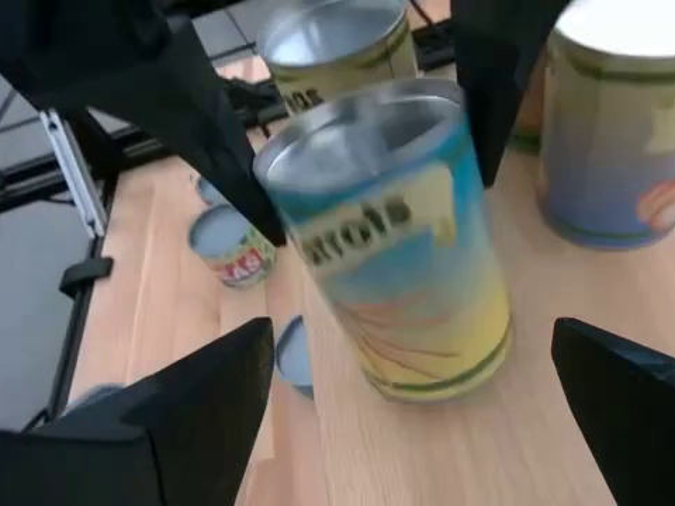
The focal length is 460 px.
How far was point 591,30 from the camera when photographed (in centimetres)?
14.8

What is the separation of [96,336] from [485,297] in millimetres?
431

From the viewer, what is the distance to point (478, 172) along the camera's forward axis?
14.2cm

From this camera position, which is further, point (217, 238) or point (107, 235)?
point (107, 235)

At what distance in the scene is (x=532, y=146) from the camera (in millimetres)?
250

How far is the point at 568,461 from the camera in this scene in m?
0.157

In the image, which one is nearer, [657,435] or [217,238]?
[657,435]

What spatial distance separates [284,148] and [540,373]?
13.3 cm

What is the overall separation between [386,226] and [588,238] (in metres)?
0.128

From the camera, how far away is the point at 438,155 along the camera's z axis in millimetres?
123

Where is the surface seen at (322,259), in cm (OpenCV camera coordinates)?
(-0.4, 0.2, 14.1)

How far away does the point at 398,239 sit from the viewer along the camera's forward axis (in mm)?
131

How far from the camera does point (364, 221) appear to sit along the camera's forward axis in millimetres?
127

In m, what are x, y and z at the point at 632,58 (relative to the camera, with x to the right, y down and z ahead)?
(0.093, -0.062, 0.135)

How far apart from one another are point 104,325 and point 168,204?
0.161 m

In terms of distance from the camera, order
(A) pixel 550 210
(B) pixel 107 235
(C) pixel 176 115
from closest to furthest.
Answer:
(C) pixel 176 115 → (A) pixel 550 210 → (B) pixel 107 235

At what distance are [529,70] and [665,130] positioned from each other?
0.207 ft

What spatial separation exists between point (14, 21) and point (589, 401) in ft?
0.453

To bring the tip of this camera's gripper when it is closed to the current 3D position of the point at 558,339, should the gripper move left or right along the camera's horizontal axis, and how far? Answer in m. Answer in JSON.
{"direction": "right", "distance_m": 0.031}

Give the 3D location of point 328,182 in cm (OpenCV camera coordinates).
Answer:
(-0.2, -1.9, 12.4)

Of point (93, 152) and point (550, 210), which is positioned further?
point (93, 152)

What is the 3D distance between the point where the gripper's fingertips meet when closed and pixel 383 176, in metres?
0.042

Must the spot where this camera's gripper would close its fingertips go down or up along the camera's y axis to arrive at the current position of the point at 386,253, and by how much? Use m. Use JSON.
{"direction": "up", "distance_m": 0.019}

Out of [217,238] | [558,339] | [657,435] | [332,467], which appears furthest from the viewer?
[217,238]

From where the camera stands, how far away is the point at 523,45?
0.404 ft

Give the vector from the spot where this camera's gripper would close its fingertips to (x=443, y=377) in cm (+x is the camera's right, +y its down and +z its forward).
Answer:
(1.9, 2.7, 5.7)

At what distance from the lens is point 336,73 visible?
0.187 metres
